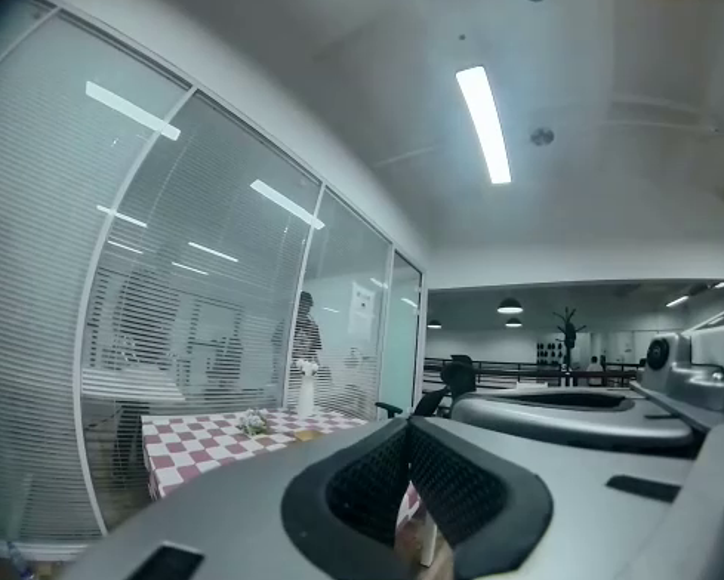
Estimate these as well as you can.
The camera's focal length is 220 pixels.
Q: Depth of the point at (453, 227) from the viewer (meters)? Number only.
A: 3.20
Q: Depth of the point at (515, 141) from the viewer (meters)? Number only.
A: 1.72
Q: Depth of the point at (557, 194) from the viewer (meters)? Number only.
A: 2.09
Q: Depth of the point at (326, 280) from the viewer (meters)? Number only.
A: 1.69
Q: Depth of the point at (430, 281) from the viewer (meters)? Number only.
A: 3.18
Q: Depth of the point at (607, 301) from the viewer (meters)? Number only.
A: 3.19
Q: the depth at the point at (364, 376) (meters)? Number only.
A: 1.96
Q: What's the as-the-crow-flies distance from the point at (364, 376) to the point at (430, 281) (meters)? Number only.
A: 1.82
